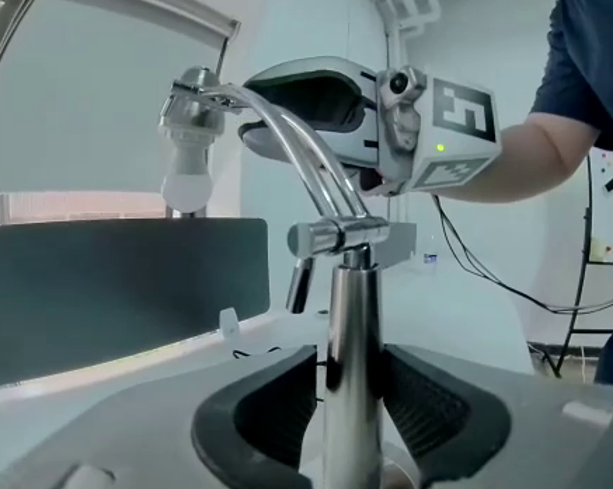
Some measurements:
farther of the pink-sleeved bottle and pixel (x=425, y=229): Pink-sleeved bottle not visible.
depth difference (pixel (x=472, y=156) farther than the upright post at (x=351, y=349)): 26 mm.
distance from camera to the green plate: No green plate in this image.
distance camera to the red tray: No red tray in view.
